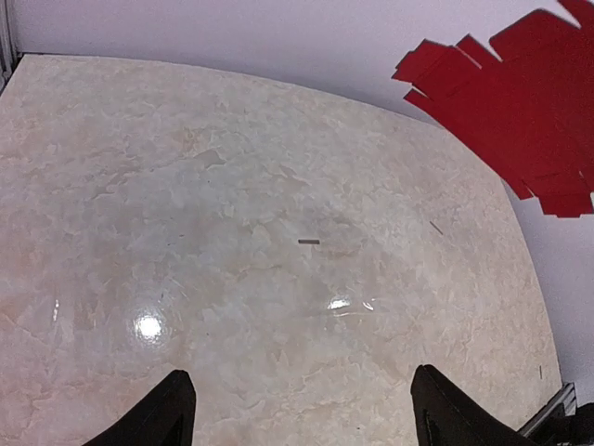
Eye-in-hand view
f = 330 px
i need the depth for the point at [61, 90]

35.9 cm

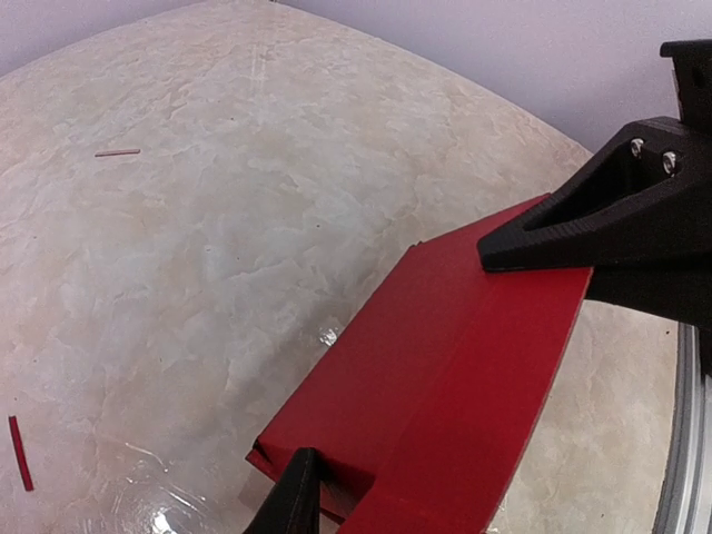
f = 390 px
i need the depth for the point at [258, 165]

25.5 cm

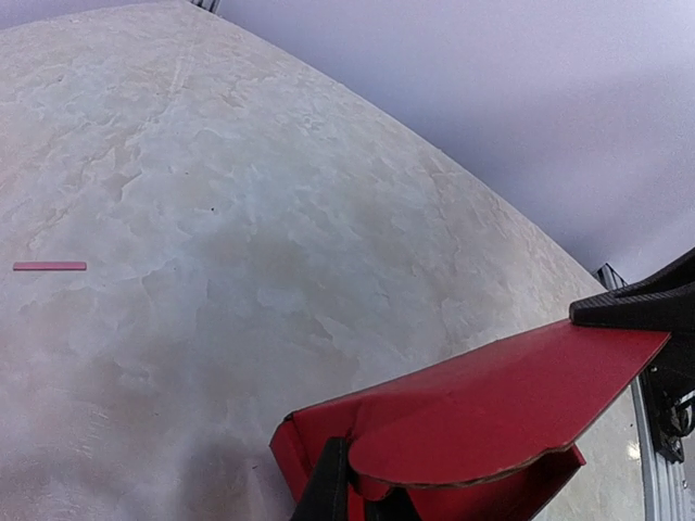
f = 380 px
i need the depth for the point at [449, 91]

44.9 cm

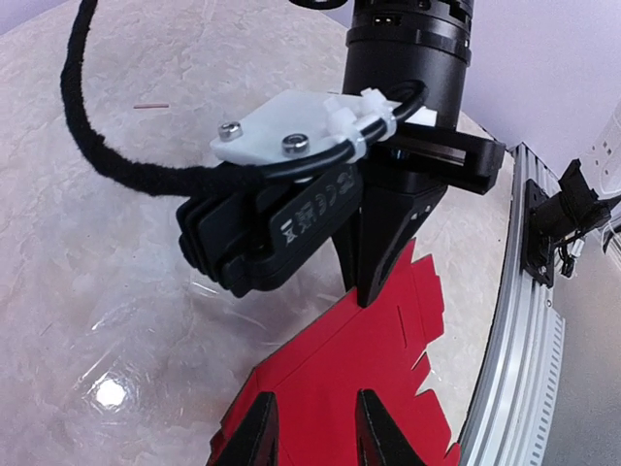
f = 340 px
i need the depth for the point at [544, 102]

49.7 cm

